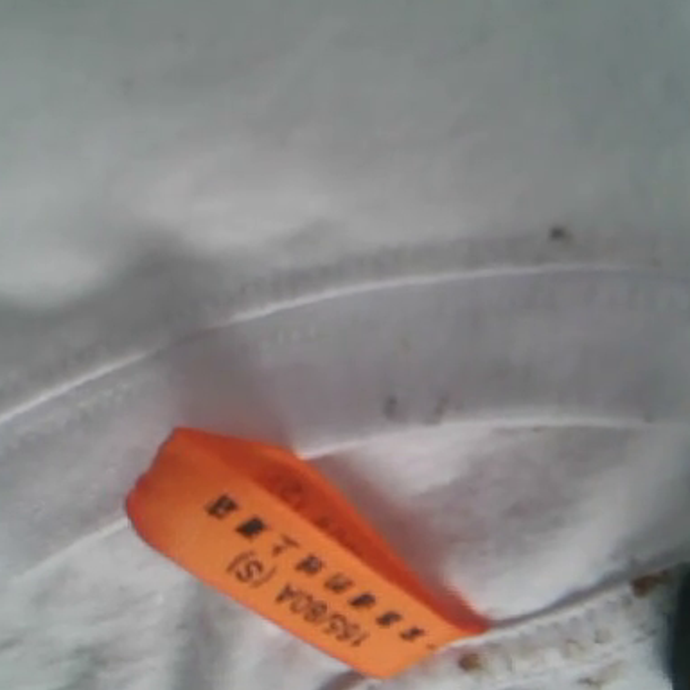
hand-frame displacement to the orange label at <295, 559> (mm; count right and down and forward as positive) ... (-3, -16, -12)
